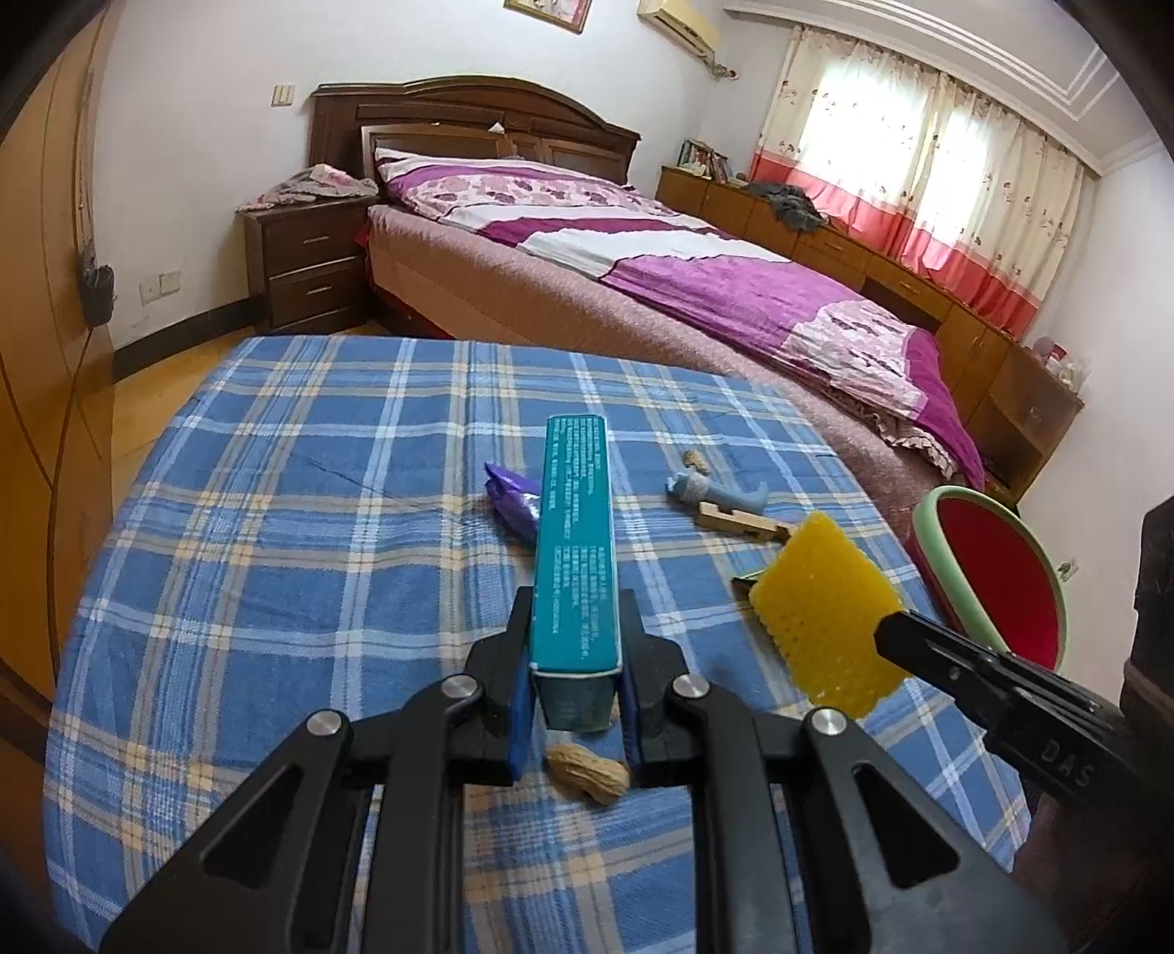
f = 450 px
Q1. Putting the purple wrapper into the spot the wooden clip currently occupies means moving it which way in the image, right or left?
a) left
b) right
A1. b) right

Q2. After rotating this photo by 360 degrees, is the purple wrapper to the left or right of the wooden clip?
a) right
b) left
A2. b) left

